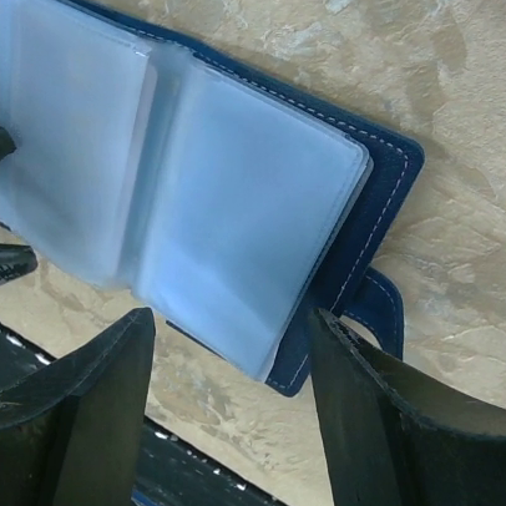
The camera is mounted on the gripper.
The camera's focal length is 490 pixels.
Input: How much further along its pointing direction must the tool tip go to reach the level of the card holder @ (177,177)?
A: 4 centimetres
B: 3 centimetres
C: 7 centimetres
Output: A
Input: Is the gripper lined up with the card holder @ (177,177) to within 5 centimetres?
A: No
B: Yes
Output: B
